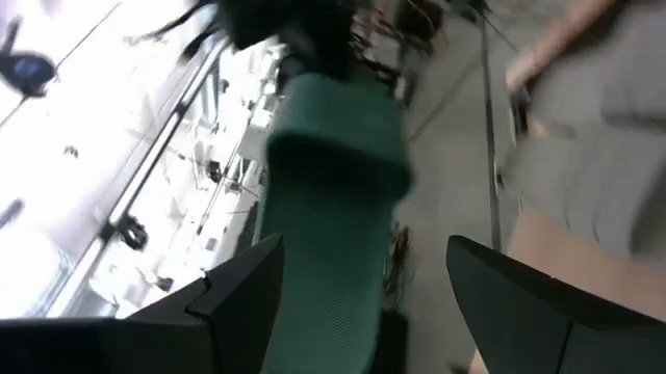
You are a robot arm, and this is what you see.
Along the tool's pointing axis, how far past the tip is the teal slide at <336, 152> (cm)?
Something like 10.7 centimetres.
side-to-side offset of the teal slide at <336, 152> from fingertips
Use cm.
1.0 centimetres to the left.
